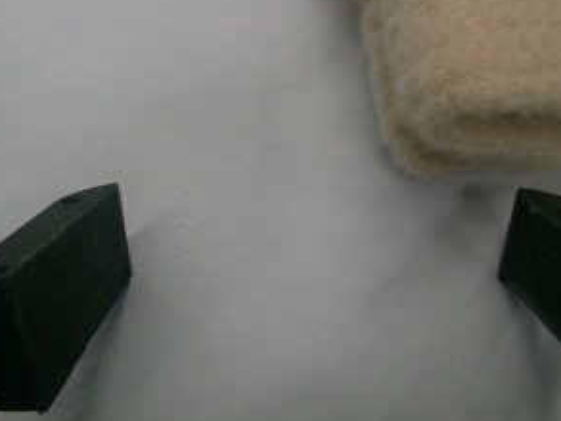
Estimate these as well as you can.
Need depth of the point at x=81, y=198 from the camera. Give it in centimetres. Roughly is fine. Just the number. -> 8
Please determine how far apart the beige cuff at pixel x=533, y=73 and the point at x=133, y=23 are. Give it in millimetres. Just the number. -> 117
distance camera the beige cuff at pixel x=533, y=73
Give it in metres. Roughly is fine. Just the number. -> 0.07
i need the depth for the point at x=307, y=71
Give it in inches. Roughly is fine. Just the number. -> 5
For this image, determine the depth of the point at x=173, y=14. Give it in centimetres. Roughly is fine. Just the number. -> 14
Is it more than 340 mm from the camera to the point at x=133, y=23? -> no
